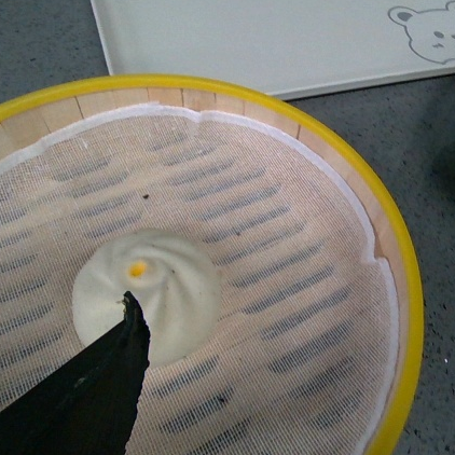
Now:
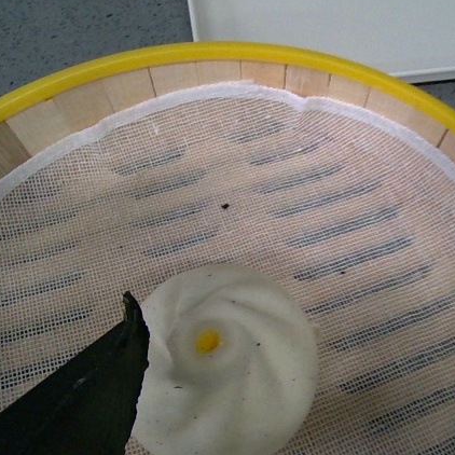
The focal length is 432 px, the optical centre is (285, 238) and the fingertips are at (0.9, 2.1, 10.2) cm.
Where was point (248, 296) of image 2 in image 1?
[164, 242]
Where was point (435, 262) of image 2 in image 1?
[305, 220]
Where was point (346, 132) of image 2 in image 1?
[233, 135]
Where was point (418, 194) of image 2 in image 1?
[290, 175]
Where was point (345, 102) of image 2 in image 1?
[229, 113]
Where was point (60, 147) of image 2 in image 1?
[8, 161]
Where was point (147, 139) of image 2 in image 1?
[78, 152]
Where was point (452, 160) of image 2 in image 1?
[307, 146]
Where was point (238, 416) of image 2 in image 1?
[163, 317]
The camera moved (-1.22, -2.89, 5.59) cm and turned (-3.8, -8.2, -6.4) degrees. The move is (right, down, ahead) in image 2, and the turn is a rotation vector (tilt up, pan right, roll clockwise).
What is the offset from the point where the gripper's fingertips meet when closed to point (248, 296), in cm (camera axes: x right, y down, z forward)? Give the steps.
In image 1: (164, 242)
Lens distortion: small
Corrected for the turn = (164, 242) rotated by (3.8, 8.2, 6.4) degrees = (230, 204)
Disparity in y = 204 - 296 = -92 px
Pixels from centre = 204 - 238 = -34 px
Depth = (focal length * move down - pixels from centre * move ahead) / disparity = (432 * (-2.89) - (-34) * 5.59) / (-92) = (-1248.48 - (-190.06)) / (-92) = -1058.42 / (-92) = 11.5 cm
Right of the camera = (x - centre x) * depth / focal length = (248 - 285) * 11.5 / 432 = -1.0 cm
Down from the camera = (y - centre y) * depth / focal length = (296 - 238) * 11.5 / 432 = 1.5 cm
Offset = (right, down, depth) - fingertips = (-1.0, 1.5, 11.5) - (0.9, 2.1, 10.2) = (-1.9, -0.6, 1.3) cm
Would closing now pinch that exact spot? maybe
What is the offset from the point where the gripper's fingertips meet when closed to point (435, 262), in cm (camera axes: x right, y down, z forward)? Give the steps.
In image 1: (305, 220)
Lens distortion: small
Corrected for the turn = (305, 220) rotated by (3.8, 8.2, 6.4) degrees = (372, 197)
Disparity in y = 197 - 262 = -65 px
Pixels from centre = 197 - 238 = -41 px
Depth = (focal length * move down - pixels from centre * move ahead) / disparity = (432 * (-2.89) - (-41) * 5.59) / (-65) = (-1248.48 - (-229.19)) / (-65) = -1019.29 / (-65) = 15.7 cm
Right of the camera = (x - centre x) * depth / focal length = (435 - 285) * 15.7 / 432 = 5.5 cm
Down from the camera = (y - centre y) * depth / focal length = (262 - 238) * 15.7 / 432 = 0.9 cm
Offset = (right, down, depth) - fingertips = (5.5, 0.9, 15.7) - (0.9, 2.1, 10.2) = (4.6, -1.2, 5.5) cm
Would closing now pinch that exact spot? no
